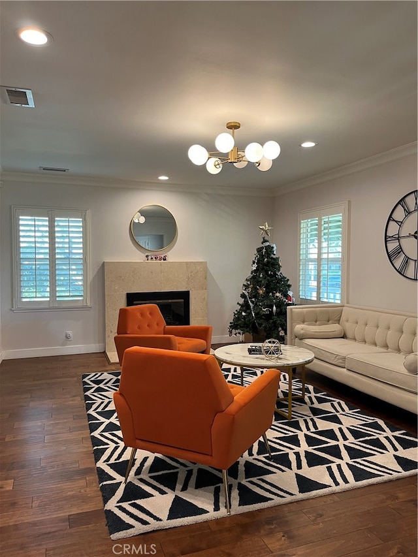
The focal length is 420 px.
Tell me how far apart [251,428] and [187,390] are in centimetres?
54

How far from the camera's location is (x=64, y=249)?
650cm

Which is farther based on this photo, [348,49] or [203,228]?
[203,228]

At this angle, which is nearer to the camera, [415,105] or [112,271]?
[415,105]

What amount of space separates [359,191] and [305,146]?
126cm

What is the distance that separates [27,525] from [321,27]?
324 centimetres

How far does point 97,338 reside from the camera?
265 inches

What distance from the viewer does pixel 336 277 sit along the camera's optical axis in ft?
19.5

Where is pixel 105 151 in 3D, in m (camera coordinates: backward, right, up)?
(-4.95, -1.23, 1.51)

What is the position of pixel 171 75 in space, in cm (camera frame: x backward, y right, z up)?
(-291, -26, 142)

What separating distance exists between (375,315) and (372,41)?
3.27 m

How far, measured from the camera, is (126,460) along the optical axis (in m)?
3.10

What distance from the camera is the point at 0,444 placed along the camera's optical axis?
340cm

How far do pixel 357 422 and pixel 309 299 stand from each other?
304 centimetres

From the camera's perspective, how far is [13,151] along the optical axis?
4.97 m

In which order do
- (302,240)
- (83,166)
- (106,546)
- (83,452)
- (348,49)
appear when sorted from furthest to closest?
(302,240) > (83,166) > (83,452) > (348,49) > (106,546)

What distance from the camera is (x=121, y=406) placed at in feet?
8.75

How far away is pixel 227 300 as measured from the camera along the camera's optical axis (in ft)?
24.6

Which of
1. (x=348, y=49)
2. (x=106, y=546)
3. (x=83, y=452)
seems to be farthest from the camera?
(x=83, y=452)

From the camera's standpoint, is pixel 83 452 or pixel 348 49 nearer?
pixel 348 49

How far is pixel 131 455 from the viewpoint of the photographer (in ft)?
9.19

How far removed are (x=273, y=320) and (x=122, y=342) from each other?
8.10ft

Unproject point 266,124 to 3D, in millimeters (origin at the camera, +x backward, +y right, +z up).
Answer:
(-3984, 554, 1478)
